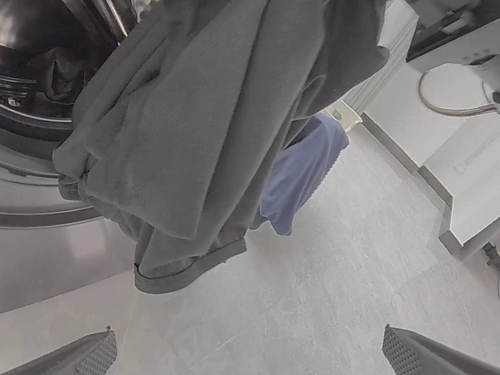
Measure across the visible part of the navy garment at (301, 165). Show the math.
Real span ≈ 29.0 cm
Endpoints: (267, 220), (332, 118)
Span in pixels = √((332 − 267)² + (220 − 118)²) = 121 px
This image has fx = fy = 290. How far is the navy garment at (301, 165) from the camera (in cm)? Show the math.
Distance = focal length × real span / span in pixels = 290 × 29.0 / 121 = 69.5 cm
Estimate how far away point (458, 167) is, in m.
2.13
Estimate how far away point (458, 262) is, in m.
1.56
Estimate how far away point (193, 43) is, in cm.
11.3
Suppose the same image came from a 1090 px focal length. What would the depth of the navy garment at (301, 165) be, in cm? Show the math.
Distance = focal length × real span / span in pixels = 1090 × 29.0 / 121 = 261.2 cm
